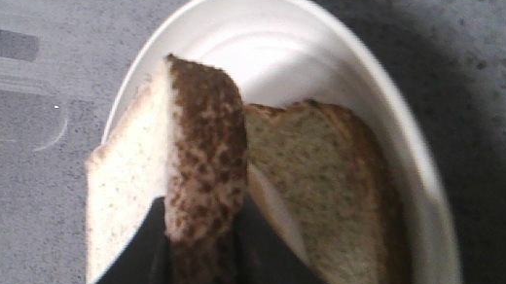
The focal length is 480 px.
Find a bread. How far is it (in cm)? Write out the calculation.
Location: (319, 155)
Edge pixels: (301, 233), (391, 182)
Size in the image = √((391 − 301)² + (233 − 182)²) = 103 px
Real size ≈ 3.0 cm
Depth = focal length × real size ÷ size in the image = 480 × 3.0 ÷ 103 = 14.0 cm
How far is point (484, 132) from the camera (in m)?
0.125
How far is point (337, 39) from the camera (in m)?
0.135
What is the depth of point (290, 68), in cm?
17.2
